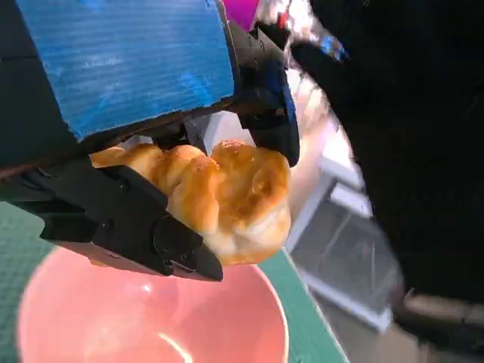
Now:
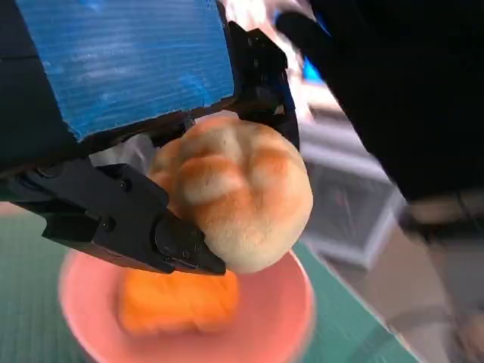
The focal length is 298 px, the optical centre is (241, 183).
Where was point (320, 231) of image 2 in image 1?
[337, 282]
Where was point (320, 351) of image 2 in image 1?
out of view
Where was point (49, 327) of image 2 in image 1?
hidden
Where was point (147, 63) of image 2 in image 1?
on the gripper
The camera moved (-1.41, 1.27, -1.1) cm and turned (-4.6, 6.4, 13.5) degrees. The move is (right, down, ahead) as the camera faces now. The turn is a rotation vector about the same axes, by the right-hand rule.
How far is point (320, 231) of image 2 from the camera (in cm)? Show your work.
In image 1: (337, 282)
Lens distortion: small
Without the rotation = (337, 282) rotated by (4.6, -6.4, -13.5) degrees = (317, 234)
Shift in x = 317 - 320 = -3 px, too small to triangulate
Depth ≈ 140.5 cm
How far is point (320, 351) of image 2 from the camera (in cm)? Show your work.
In image 1: out of view, so can't triangulate
Depth ≈ 29.9 cm
